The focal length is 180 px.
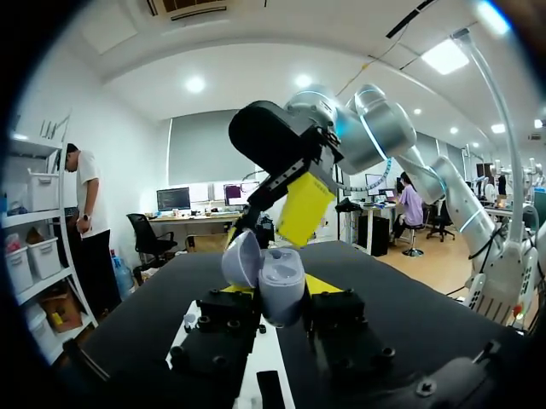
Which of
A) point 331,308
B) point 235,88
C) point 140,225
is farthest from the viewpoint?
point 235,88

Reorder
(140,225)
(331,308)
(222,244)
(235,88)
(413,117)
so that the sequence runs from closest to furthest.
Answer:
1. (331,308)
2. (222,244)
3. (140,225)
4. (235,88)
5. (413,117)

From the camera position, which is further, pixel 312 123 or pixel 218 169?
pixel 218 169

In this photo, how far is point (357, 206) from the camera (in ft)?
7.226

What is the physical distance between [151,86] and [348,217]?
3519 mm

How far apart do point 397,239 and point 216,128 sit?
3688mm

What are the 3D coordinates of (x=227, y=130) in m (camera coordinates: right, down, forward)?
(-0.908, -1.300, 2.731)

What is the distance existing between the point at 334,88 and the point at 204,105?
2.031m

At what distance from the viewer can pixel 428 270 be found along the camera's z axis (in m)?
1.413

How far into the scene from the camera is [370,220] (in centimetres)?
219.6

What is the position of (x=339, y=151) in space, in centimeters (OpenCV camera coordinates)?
(4.8, -4.8, 14.0)

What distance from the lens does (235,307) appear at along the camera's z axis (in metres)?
0.078

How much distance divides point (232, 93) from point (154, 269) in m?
2.482

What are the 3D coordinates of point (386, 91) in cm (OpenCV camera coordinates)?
(157.2, -173.8, 191.6)

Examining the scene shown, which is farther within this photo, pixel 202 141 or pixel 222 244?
pixel 202 141

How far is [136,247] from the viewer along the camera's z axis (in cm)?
174.4

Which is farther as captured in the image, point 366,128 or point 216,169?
point 216,169

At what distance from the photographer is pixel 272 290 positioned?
0.095 m

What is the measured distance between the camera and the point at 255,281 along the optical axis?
10.5 cm

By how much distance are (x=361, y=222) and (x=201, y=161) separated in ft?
8.938

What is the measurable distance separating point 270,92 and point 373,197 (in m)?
2.267

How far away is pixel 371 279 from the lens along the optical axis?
14.32 inches

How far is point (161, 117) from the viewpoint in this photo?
7.786 ft
